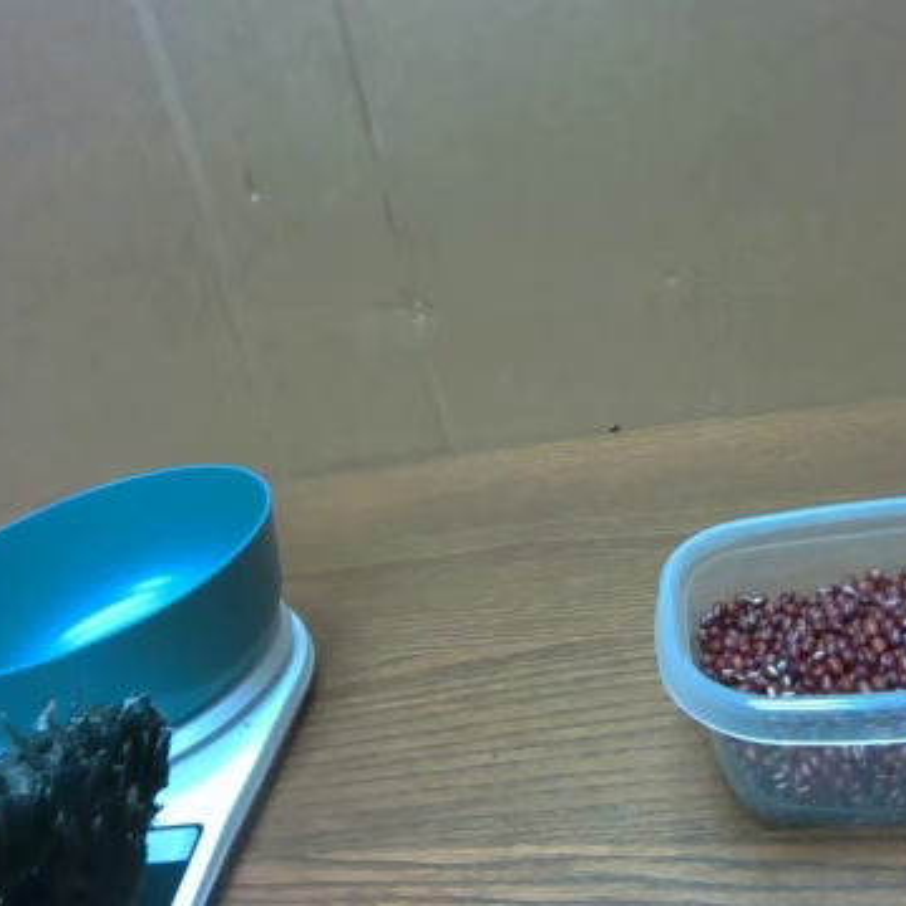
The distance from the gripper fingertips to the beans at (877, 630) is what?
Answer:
About 9.7 inches.
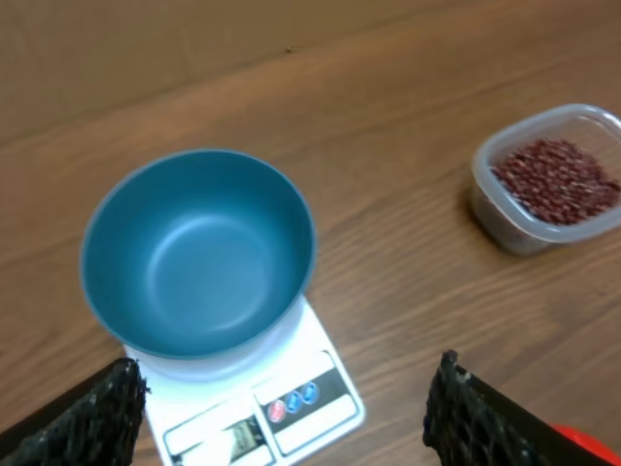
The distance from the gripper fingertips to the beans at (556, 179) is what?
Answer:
About 15.8 inches.
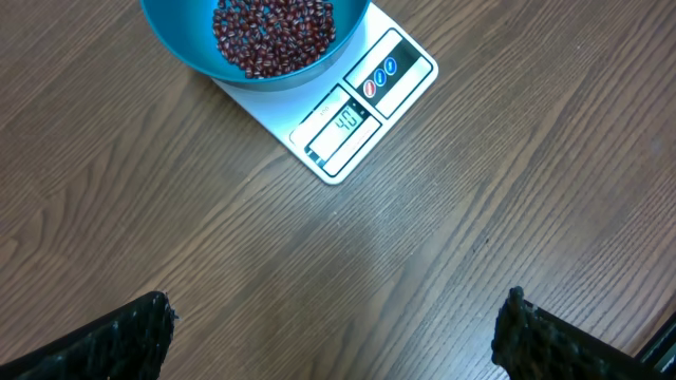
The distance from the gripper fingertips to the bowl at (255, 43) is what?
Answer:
About 10.3 inches.
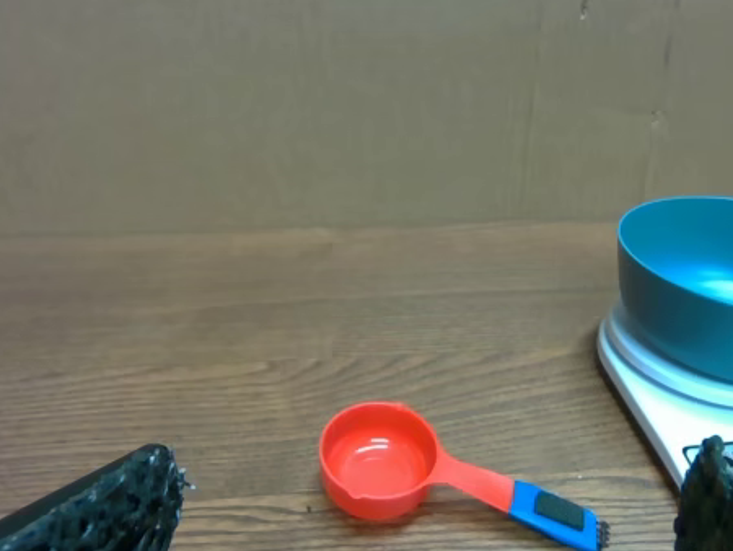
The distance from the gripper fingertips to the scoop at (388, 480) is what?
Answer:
About 8.2 inches.
